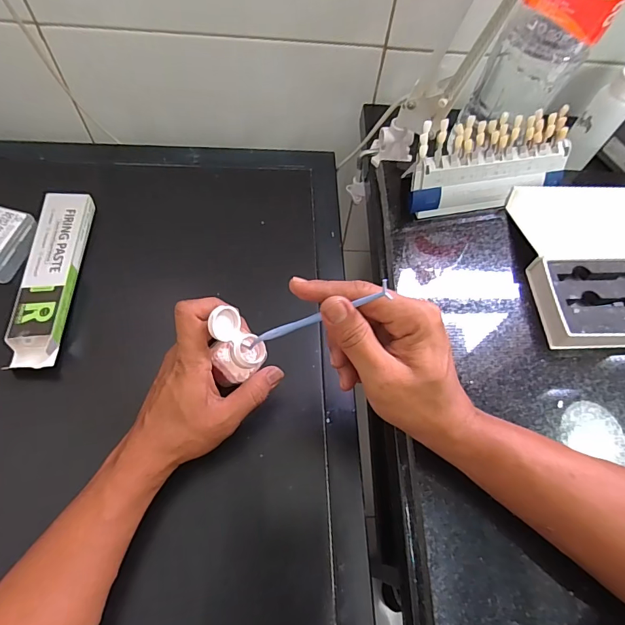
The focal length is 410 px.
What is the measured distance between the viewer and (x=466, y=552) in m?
0.294

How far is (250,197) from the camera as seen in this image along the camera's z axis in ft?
1.754

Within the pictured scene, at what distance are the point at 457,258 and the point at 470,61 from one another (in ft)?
0.555

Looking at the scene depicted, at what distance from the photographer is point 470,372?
365 millimetres

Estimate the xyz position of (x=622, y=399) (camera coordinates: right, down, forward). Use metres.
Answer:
(0.276, 0.079, 0.361)

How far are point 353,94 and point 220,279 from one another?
0.320 m

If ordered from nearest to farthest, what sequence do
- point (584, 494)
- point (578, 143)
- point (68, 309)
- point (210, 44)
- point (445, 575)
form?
point (584, 494) → point (445, 575) → point (68, 309) → point (578, 143) → point (210, 44)

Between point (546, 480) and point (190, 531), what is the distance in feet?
0.947

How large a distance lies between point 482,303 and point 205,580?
0.353m

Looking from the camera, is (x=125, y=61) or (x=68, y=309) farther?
(x=125, y=61)

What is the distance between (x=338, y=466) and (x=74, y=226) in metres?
0.386

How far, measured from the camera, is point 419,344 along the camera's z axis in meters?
0.278

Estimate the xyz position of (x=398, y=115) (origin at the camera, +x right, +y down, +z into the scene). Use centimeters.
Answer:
(9.3, -21.0, 46.1)

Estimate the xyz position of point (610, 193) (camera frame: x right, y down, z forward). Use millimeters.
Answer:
(386, -151, 542)

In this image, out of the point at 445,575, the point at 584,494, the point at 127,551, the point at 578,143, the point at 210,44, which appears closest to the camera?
the point at 584,494

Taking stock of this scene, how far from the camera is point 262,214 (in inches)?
20.66

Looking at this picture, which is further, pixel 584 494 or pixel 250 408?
pixel 250 408

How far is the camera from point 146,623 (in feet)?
1.044

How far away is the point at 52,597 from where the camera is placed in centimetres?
27.4

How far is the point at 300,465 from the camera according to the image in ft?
1.266

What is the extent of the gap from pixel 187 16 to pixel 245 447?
0.831 meters

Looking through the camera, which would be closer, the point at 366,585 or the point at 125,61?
the point at 366,585

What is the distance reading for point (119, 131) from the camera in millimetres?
658
